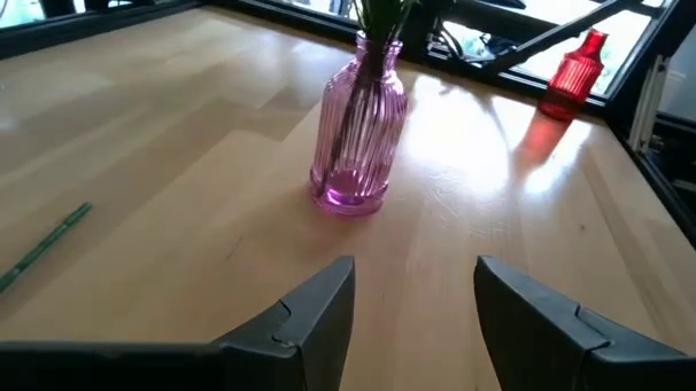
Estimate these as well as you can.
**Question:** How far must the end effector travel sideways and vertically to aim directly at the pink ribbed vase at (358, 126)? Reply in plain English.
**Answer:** The move is 2.0 centimetres left and 2.2 centimetres up.

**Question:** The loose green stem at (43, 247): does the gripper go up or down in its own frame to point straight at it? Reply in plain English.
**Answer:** In the gripper's own frame, pointing straight at the loose green stem at (43, 247) requires the gripper to move down.

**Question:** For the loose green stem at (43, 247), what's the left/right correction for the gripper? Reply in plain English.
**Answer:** 20.4 centimetres left, approximately.

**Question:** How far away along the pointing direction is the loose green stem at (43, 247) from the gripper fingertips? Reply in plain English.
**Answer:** That'd be 10.0 centimetres.

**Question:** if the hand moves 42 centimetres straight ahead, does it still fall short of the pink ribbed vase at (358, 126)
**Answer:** no

